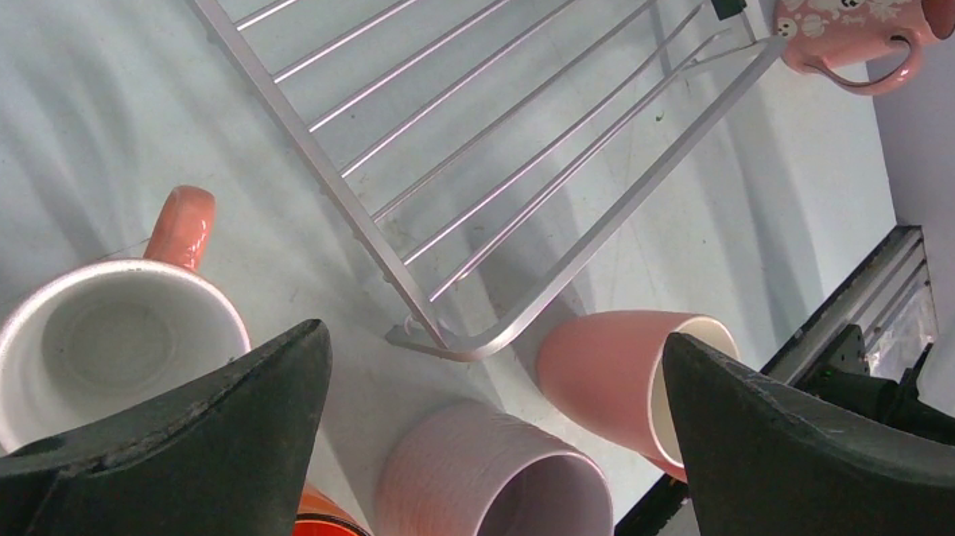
[INFO] the small pink-handled cup located at [129, 326] L/R: left
[INFO] the pink cup located at [602, 353] left/right from fingers: 59 mm right
[INFO] the mauve cup located at [474, 485] lateral position vs fingertips: 10 mm left
